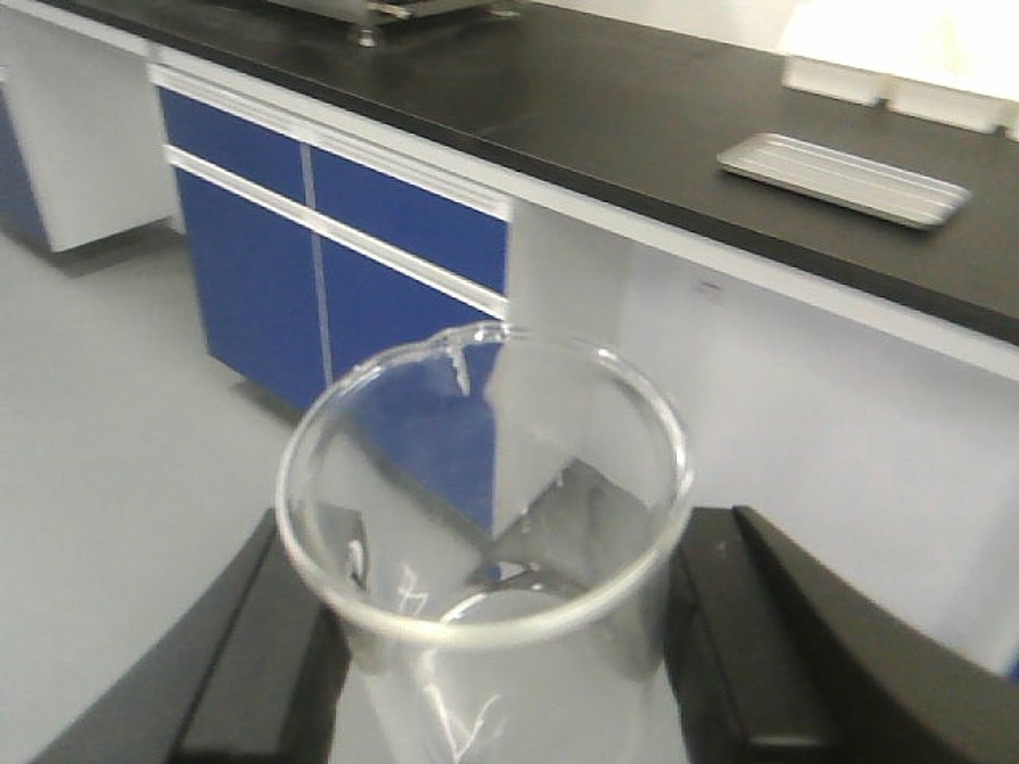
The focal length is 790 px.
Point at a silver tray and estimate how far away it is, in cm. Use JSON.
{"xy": [868, 187], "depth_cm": 87.4}
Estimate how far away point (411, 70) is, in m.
1.175
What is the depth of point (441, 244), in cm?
109.5
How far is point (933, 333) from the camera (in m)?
0.719
